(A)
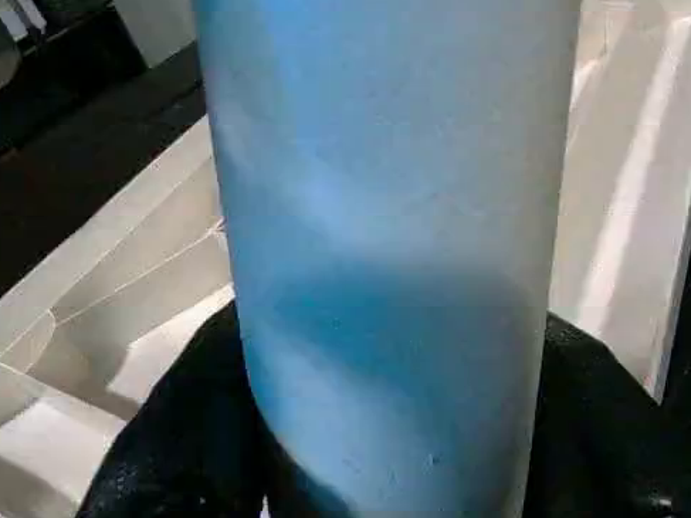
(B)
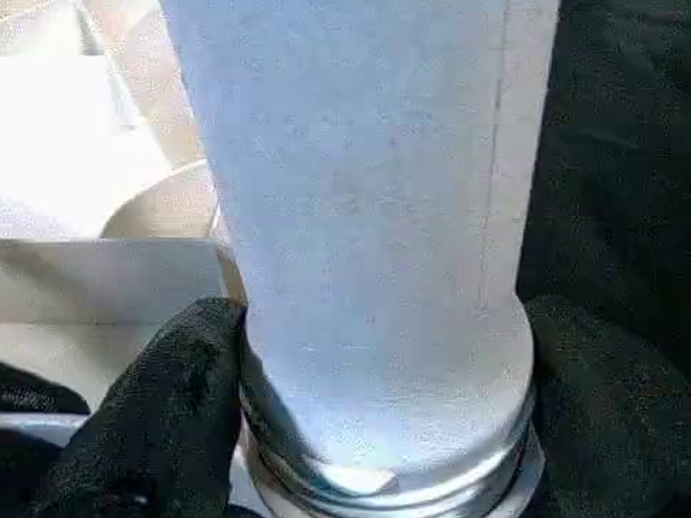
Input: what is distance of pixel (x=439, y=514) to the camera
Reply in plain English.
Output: The camera sees pixel (x=439, y=514) at a depth of 8.2cm.
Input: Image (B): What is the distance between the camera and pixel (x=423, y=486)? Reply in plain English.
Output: Looking through the camera, pixel (x=423, y=486) is about 8.1cm away.
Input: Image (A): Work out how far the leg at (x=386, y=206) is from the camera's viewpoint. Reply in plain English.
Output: The camera is separated from the leg at (x=386, y=206) by 5.6cm.
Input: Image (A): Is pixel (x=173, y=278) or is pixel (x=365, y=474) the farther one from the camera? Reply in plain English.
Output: Between pixel (x=173, y=278) and pixel (x=365, y=474), the more distant from the lens is pixel (x=173, y=278).
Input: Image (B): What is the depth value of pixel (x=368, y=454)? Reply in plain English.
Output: Looking through the camera, pixel (x=368, y=454) is about 8.0cm away.
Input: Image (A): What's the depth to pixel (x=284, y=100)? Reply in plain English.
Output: The distance between the lens and pixel (x=284, y=100) is 5.5cm.
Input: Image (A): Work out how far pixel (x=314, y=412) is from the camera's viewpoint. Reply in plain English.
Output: Measured from the camera, pixel (x=314, y=412) is 6.7cm away.
